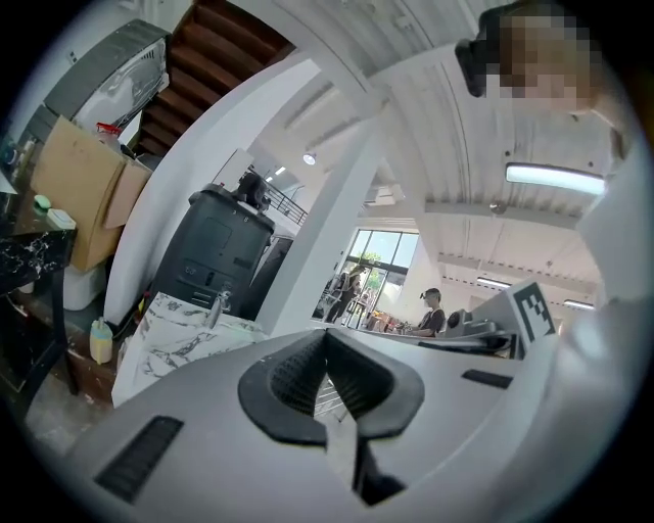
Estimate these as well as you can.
For this image, determine the depth of pixel (392, 314). Use a full sentence. -> The camera is separated from pixel (392, 314) by 5.10 metres.
For this image, determine the depth of pixel (241, 352). Use a full sentence. -> The camera is separated from pixel (241, 352) by 0.07 metres.
For this image, determine the depth of pixel (383, 253). Use a full sentence. -> The camera is separated from pixel (383, 253) by 6.27 metres.
For this image, determine the depth of pixel (306, 263). Use a full sentence. -> The camera is separated from pixel (306, 263) by 0.80 metres.
For this image, determine the depth of pixel (424, 259). Use a full sentence. -> The camera is separated from pixel (424, 259) by 5.06 metres.
For this image, determine the depth of pixel (455, 256). Use a full sentence. -> The camera is separated from pixel (455, 256) by 3.07 metres.
I'd like the distance from the camera to pixel (218, 167). Use a full sentence. -> From where the picture was taken, pixel (218, 167) is about 1.34 metres away.
I'd like to know the distance between pixel (306, 263) and pixel (392, 314). Use a full sentence. -> The estimated distance from pixel (392, 314) to pixel (306, 263) is 5.40 metres.
